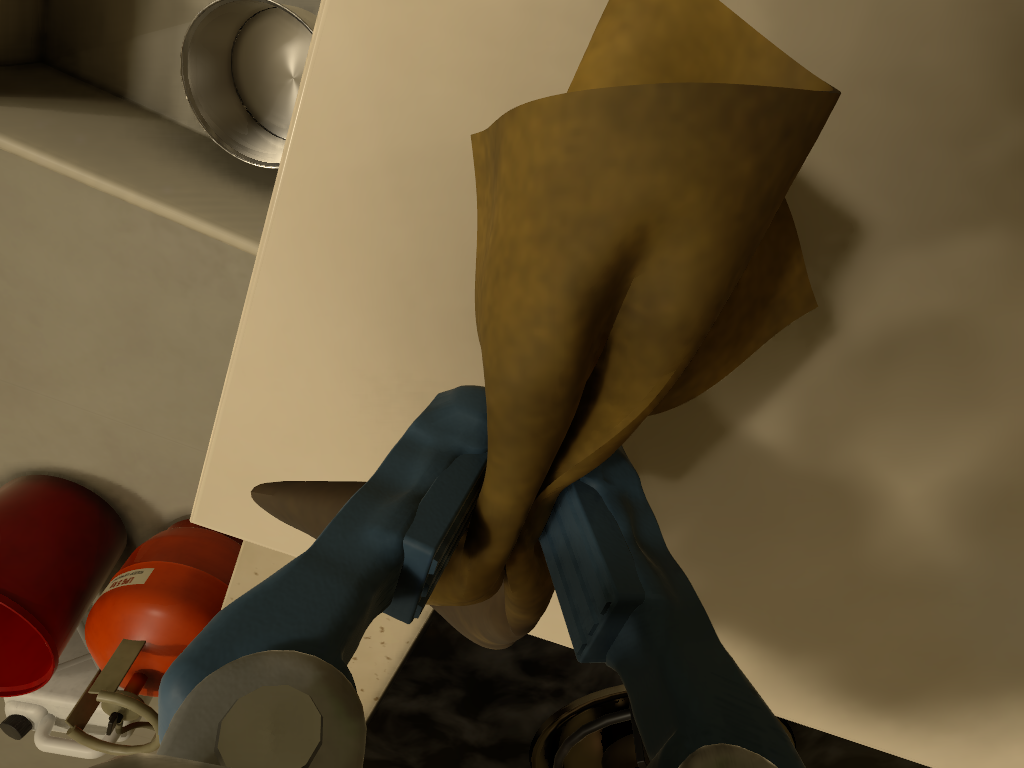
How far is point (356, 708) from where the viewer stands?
0.062 metres

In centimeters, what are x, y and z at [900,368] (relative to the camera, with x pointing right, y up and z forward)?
(11.9, 0.5, 19.0)

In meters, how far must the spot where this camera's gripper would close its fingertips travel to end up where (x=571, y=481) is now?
0.026

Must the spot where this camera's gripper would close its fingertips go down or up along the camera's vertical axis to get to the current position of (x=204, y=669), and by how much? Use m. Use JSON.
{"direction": "down", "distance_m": 0.017}

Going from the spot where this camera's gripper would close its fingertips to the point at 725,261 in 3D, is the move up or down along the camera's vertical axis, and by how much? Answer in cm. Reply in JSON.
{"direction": "up", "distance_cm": 2.8}

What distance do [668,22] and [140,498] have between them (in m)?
1.576

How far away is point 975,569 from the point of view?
23.3cm

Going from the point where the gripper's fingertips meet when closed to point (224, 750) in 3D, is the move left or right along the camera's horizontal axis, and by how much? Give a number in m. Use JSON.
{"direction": "left", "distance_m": 0.027}

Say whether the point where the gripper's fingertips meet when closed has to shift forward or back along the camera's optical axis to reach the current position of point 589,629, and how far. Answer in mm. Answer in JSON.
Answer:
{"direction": "back", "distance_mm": 32}

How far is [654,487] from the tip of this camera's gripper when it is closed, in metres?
0.110

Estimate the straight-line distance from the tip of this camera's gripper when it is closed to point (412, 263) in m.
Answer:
0.078

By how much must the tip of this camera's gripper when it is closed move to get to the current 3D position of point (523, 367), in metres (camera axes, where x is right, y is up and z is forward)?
(0.000, 0.014, -0.038)

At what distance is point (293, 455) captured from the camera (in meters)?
0.216

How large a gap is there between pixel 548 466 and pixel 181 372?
1286 mm

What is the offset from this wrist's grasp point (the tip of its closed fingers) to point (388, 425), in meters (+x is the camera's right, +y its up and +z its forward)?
(-0.043, -0.002, 0.085)

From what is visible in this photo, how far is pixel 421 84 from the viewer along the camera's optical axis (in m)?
0.154

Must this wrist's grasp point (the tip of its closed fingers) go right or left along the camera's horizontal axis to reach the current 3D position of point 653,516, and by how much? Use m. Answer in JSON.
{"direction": "right", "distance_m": 0.023}

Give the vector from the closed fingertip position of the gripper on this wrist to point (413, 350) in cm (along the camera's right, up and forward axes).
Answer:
(-3.2, 2.2, 7.0)

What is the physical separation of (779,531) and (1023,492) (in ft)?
0.266

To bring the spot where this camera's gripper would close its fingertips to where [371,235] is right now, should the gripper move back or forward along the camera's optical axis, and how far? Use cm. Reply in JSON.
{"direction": "forward", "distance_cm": 5.2}
